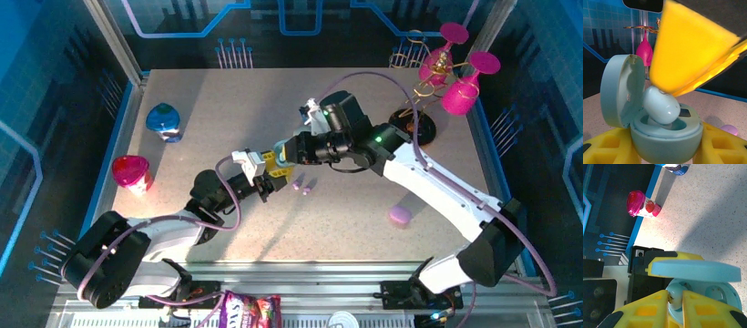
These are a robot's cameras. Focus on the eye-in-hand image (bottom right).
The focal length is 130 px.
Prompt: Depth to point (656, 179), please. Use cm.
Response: 60.7 centimeters.

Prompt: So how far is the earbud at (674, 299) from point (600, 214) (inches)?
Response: 23.6 inches.

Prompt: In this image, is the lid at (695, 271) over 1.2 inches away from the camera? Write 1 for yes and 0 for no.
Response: 1

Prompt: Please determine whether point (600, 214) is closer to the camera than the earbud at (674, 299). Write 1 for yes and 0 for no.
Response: 0

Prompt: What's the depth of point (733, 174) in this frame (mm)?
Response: 340 millimeters.

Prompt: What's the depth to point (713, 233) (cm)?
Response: 35.7 centimeters.

